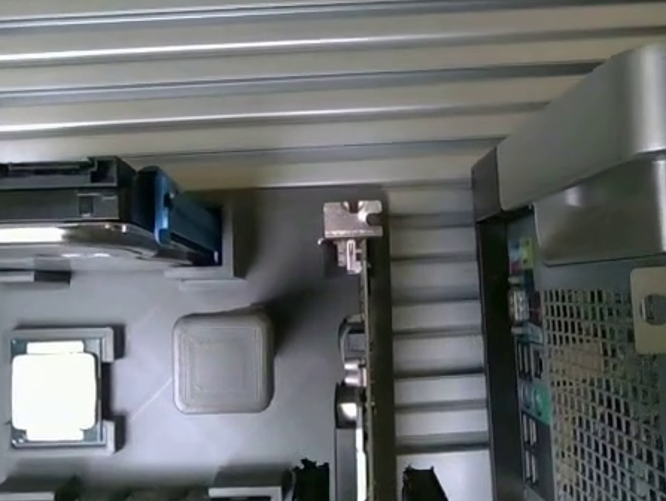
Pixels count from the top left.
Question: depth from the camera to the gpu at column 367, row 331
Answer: 23.3 cm.

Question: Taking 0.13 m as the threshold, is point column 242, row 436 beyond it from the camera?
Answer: Yes.

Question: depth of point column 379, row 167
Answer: 32.4 cm.

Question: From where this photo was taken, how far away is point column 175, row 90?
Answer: 32.5 cm.

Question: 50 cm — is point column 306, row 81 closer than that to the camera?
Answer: Yes.

